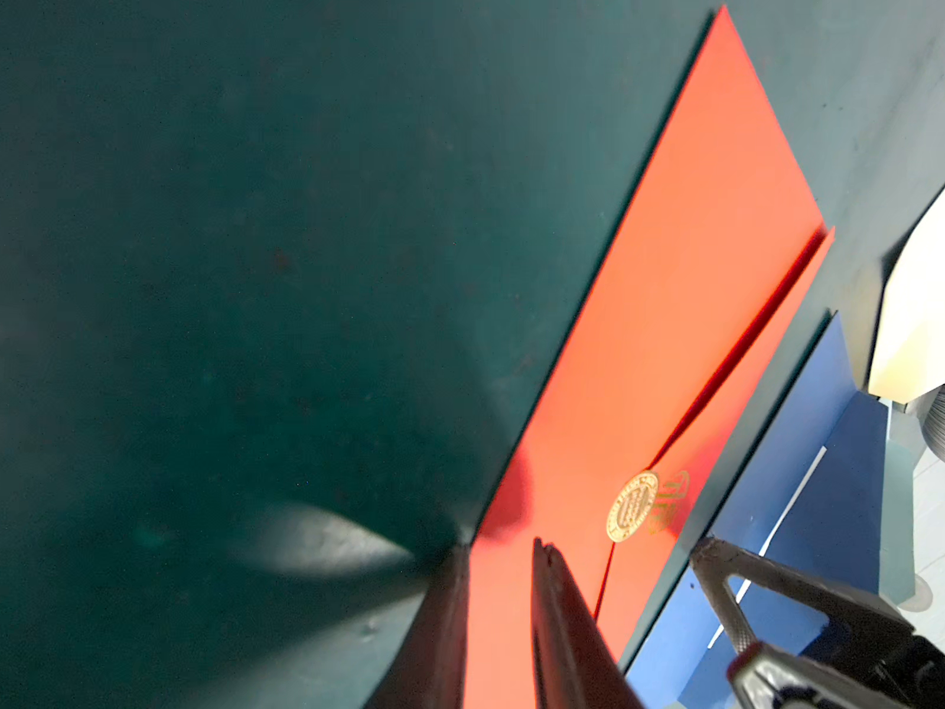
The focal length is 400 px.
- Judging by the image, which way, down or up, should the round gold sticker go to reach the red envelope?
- up
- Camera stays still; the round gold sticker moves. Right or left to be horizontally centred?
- left
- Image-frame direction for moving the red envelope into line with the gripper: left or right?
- left
